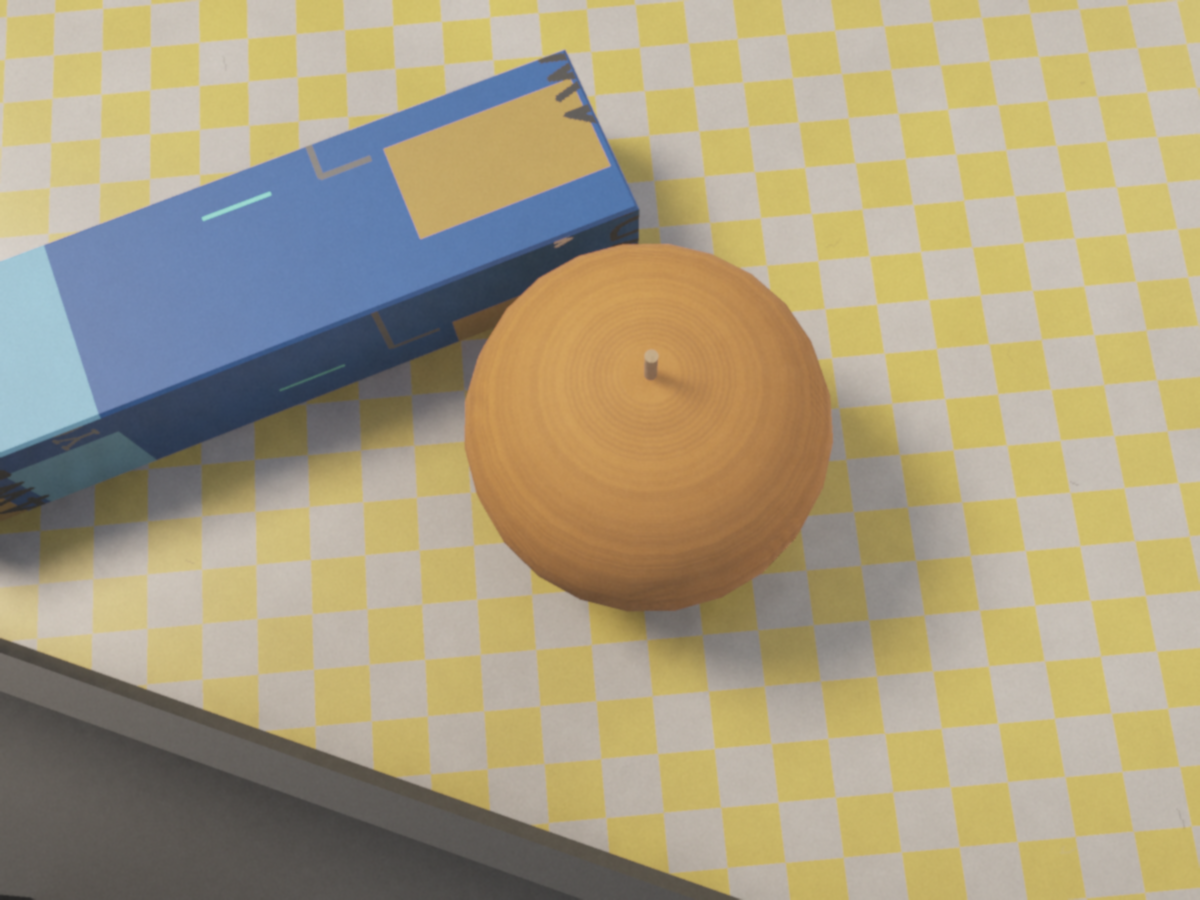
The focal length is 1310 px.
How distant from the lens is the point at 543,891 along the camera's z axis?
0.287 metres

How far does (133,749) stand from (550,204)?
0.155 metres

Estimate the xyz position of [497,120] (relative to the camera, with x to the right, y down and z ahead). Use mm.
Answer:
(-23, -75, 299)

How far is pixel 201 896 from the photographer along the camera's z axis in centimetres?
28.8

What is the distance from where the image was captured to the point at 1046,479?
12.28 inches

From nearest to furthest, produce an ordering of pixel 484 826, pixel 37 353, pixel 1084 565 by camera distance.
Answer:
pixel 484 826 < pixel 37 353 < pixel 1084 565

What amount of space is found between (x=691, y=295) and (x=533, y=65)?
0.274 feet

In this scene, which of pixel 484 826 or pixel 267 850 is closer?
pixel 484 826

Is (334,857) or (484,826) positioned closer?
(484,826)

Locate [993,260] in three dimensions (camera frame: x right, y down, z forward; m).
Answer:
(0.098, -0.047, 0.327)

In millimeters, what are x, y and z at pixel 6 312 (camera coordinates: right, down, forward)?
(-131, -30, 289)

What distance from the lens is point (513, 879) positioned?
0.287m

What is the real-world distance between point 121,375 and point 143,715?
88 millimetres

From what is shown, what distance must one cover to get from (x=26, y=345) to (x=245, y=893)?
0.129 m

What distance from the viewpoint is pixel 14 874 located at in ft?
0.951

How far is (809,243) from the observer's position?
329mm

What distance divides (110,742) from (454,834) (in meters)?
0.115

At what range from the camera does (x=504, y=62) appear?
0.344 meters

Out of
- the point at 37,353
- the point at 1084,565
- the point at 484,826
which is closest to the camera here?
the point at 484,826

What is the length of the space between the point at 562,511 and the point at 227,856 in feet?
0.380

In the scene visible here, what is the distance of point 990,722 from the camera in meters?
0.297

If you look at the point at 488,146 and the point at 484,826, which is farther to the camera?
the point at 488,146

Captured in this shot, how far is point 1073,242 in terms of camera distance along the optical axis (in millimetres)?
328
